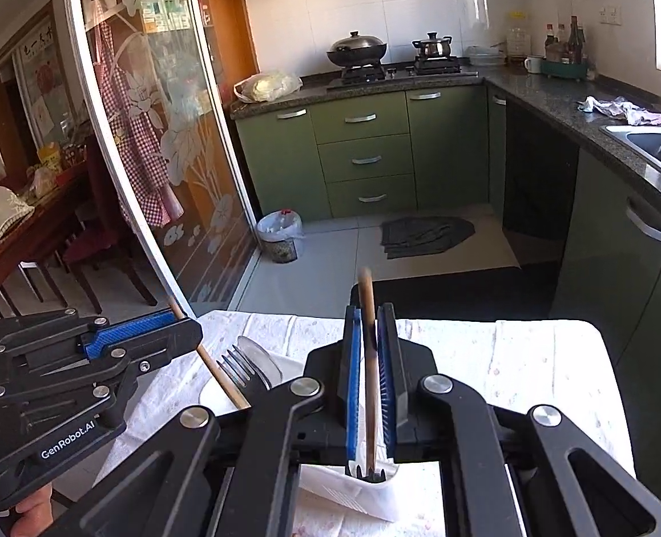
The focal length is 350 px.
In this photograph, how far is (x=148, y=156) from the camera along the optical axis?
1.068m

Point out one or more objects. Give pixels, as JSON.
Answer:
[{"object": "glass sliding door", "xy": [138, 142]}]

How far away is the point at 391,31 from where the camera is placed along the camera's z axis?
171.2 centimetres

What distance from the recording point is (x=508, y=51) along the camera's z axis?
1.600 meters

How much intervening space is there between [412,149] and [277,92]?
2.455ft

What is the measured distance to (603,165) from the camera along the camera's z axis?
588 mm

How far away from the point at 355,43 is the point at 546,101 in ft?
3.368

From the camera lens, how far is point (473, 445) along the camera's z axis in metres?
0.057

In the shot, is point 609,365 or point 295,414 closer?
point 295,414

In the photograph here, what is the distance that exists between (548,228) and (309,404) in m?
1.173

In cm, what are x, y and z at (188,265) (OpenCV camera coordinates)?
(-55.7, -0.4, 130.0)

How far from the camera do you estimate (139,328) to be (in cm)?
15.7

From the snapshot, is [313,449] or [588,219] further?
[588,219]

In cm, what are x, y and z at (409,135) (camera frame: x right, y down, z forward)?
(38.0, -64.5, 159.7)

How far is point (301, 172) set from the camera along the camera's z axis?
1791mm

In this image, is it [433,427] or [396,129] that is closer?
[433,427]

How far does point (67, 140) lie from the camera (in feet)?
6.138

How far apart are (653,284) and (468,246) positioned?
1.218 metres
